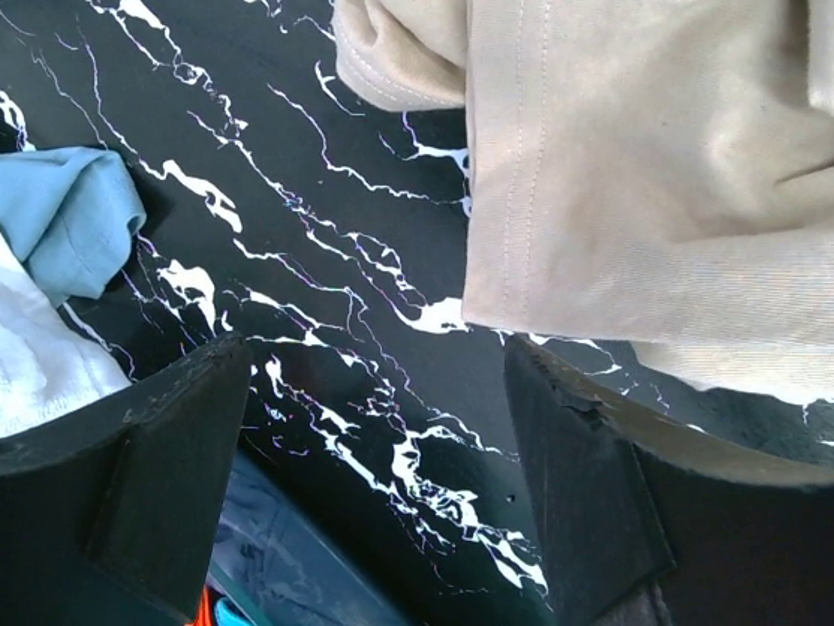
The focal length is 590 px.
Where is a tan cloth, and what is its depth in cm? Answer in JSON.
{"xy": [667, 150], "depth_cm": 14.3}
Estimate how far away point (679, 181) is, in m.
0.142
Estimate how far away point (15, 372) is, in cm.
25.0
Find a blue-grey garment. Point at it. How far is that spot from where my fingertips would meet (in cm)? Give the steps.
Where the fingertips would meet: pixel (376, 348), depth ≈ 14.9 cm
Blue-grey garment: pixel (68, 205), depth ≈ 31.1 cm
Ahead = object depth - fingertip depth = 31.1 - 14.9 = 16.2 cm
Right of the fingertips ≈ -16.8 cm
Down from the fingertips ≈ -5.5 cm
Straight-line distance = √(ahead² + right² + down²) = √(16.2² + (-16.8)² + (-5.5)²) = 24.0 cm
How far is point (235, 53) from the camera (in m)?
0.240
